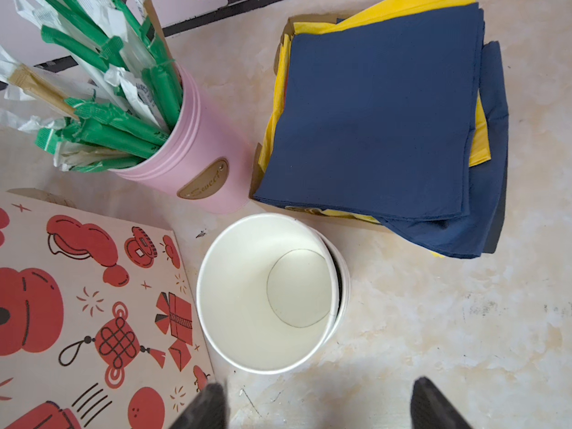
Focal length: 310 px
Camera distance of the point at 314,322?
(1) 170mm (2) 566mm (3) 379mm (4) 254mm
4
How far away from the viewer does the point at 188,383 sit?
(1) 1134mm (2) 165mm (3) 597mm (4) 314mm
4
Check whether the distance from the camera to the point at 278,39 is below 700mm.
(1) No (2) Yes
2
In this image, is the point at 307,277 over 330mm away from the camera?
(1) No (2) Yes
1
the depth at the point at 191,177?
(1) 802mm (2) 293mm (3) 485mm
2
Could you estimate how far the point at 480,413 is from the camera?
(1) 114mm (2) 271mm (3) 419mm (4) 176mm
2
